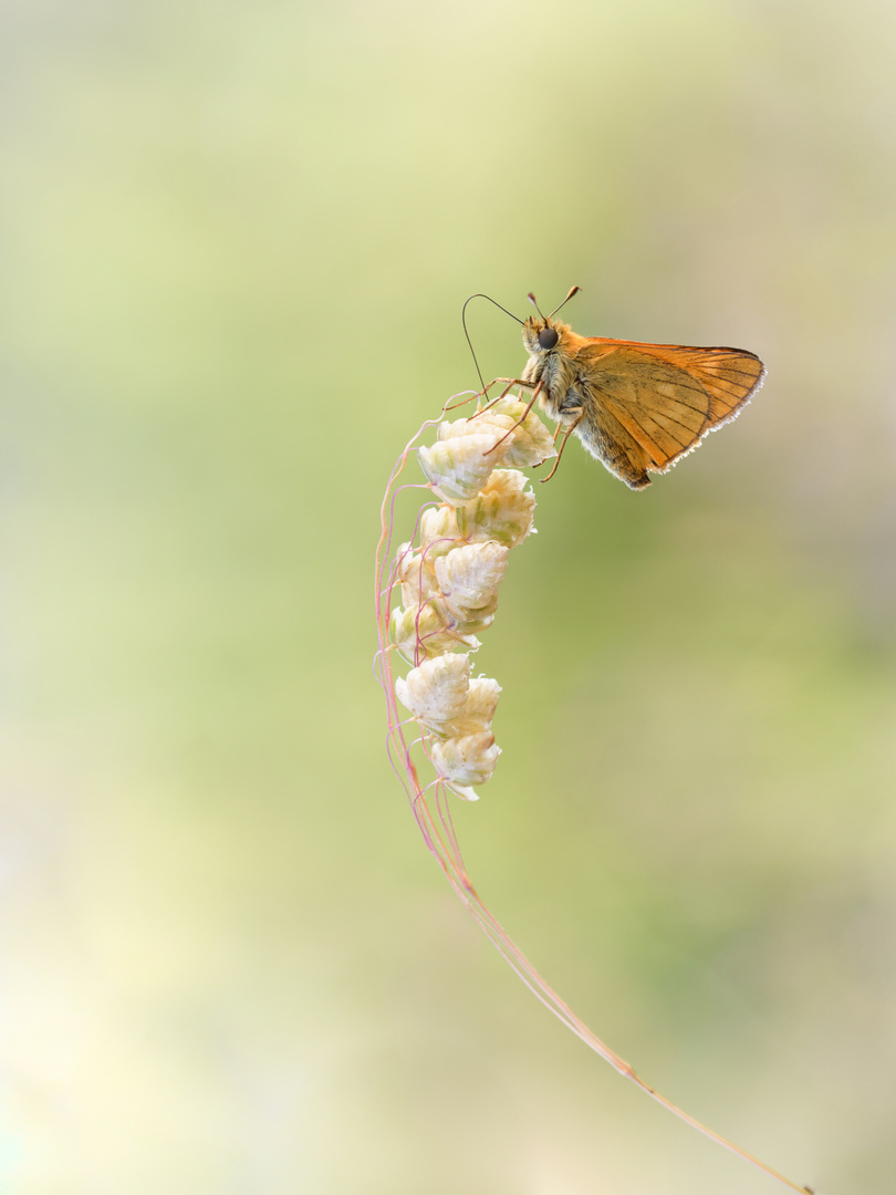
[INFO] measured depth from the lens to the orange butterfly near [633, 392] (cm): 8
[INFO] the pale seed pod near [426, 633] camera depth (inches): 3
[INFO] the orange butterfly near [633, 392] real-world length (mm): 19
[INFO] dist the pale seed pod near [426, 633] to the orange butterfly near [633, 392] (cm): 3
